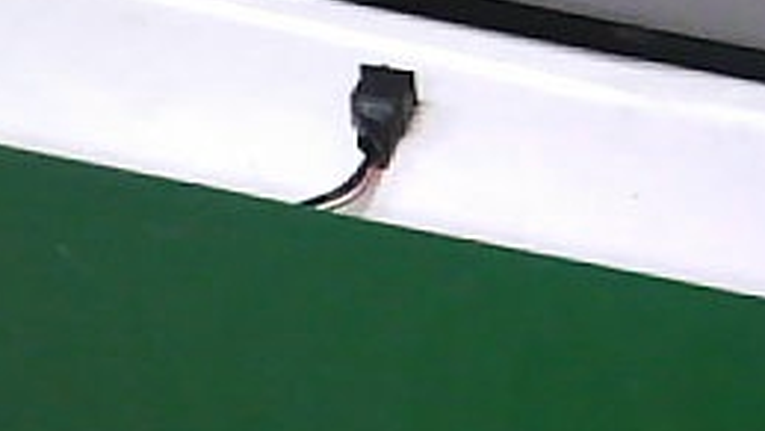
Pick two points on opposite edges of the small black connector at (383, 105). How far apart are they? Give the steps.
Real size ≈ 3.5 cm
Edge pixels: (383, 69), (383, 166)
Apparent size = 166 - 69 = 97 px
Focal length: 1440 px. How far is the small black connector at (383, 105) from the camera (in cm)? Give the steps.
Distance from the camera = focal length × real size / apparent size = 1440 × 3.5 / 97 = 52.0 cm
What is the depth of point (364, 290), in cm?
37.4
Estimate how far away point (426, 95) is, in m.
0.521
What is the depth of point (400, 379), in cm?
35.8
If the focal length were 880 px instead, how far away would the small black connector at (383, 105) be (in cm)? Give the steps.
Distance from the camera = focal length × real size / apparent size = 880 × 3.5 / 97 = 31.8 cm
